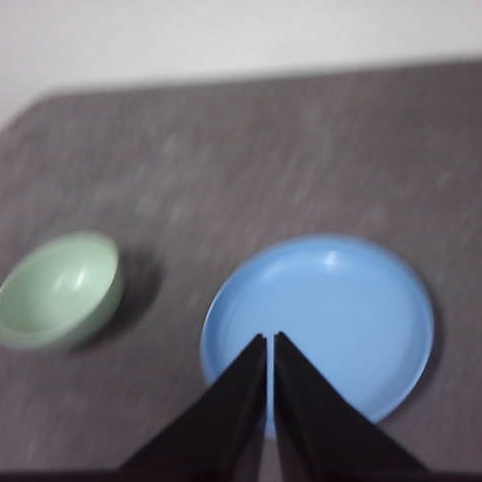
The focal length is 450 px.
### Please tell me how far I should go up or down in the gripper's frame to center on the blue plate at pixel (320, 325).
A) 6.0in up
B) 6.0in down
B) 6.0in down

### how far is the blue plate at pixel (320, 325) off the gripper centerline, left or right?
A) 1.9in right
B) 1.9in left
A) 1.9in right

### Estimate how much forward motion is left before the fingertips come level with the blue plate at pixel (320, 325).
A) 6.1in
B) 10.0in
B) 10.0in

